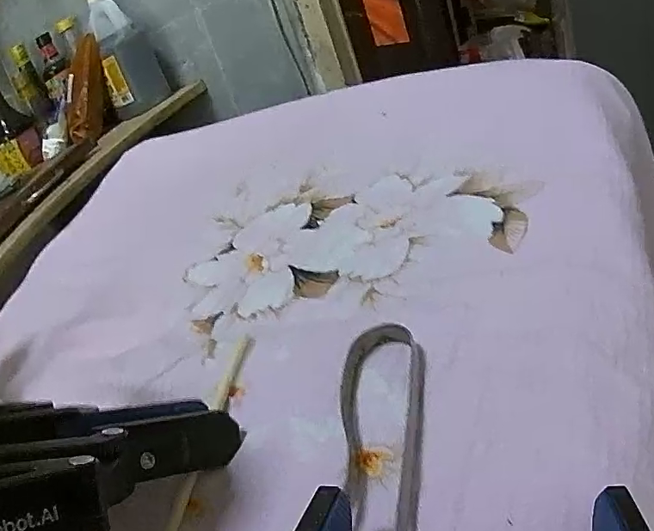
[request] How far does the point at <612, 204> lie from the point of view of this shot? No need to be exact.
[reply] Approximately 21 centimetres
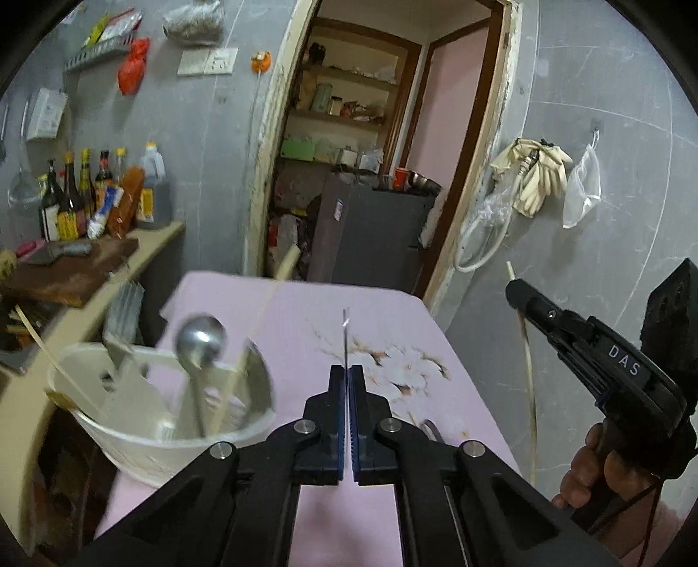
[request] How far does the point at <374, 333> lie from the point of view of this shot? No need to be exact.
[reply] Approximately 46 centimetres
